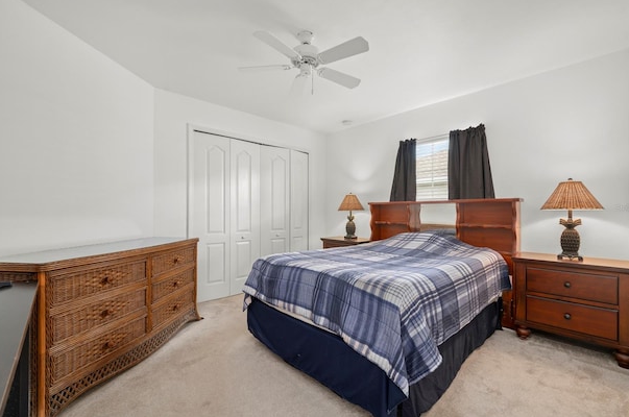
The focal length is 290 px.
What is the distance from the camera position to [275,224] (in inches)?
179

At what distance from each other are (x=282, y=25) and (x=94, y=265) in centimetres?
213

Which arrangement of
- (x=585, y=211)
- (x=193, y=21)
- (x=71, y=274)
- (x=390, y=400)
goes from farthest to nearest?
(x=585, y=211) → (x=193, y=21) → (x=71, y=274) → (x=390, y=400)

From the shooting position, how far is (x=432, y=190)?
380cm

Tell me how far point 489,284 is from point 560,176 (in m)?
1.38

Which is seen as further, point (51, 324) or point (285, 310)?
point (285, 310)

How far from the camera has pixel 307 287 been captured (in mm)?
2067

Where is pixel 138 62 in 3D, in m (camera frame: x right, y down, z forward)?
(-1.69, -1.41, 2.80)

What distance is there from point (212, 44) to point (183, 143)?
4.82 feet

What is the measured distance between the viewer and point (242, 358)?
2.34m

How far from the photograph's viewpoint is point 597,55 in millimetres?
2584

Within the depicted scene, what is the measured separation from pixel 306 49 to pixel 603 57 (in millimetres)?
2728

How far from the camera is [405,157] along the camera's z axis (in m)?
4.04

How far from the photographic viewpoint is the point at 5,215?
6.32ft

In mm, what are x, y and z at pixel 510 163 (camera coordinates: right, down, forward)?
(2168, -501, 3142)

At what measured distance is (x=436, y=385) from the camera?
175 centimetres

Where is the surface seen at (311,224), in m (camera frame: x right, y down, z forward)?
(-0.05, 0.28, 5.05)

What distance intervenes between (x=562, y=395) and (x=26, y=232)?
12.2 feet

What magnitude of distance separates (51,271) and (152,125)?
217 centimetres

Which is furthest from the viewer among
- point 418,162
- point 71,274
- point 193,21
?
point 418,162

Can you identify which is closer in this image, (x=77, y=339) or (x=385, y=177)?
(x=77, y=339)

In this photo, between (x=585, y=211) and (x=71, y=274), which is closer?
(x=71, y=274)

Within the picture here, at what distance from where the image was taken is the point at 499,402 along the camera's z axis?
5.71 ft
